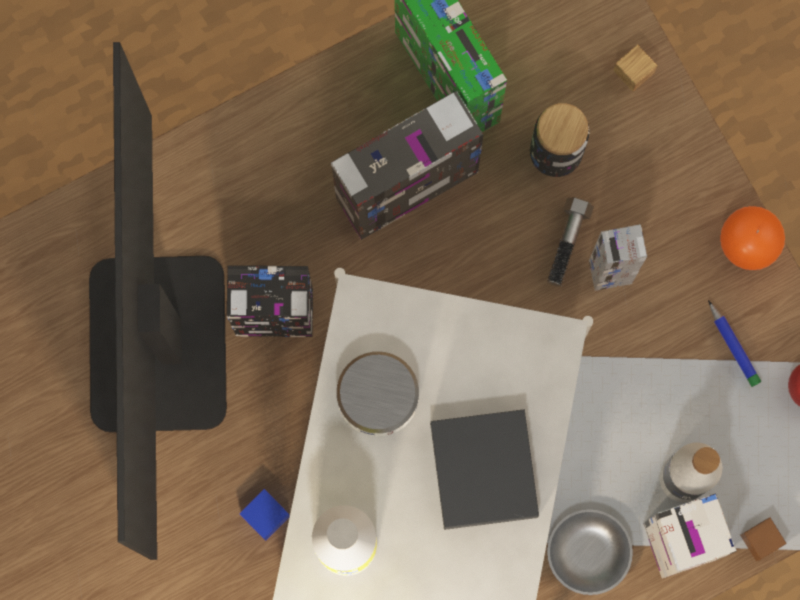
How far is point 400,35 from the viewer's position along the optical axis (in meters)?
3.031

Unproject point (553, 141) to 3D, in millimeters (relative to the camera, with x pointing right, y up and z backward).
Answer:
(187, 193, -2902)

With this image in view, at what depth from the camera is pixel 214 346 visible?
2983mm

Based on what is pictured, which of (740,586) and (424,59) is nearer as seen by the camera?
(424,59)

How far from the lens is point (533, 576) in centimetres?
244.5

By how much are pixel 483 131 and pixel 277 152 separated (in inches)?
10.38

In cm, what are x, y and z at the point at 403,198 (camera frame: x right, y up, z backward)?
(0.4, 12.4, -291.5)

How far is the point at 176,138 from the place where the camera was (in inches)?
119.57

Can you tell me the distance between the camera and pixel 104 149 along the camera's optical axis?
12.831 ft

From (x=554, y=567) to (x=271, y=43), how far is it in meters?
1.326

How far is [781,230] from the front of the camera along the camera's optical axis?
2.958 m

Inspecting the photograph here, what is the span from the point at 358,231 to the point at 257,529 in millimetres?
392

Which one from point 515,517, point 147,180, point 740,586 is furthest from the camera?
point 740,586

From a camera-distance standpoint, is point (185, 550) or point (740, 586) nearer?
point (185, 550)

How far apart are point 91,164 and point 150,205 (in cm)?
102.4

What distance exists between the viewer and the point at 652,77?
3049 mm

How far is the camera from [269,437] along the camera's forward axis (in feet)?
9.758
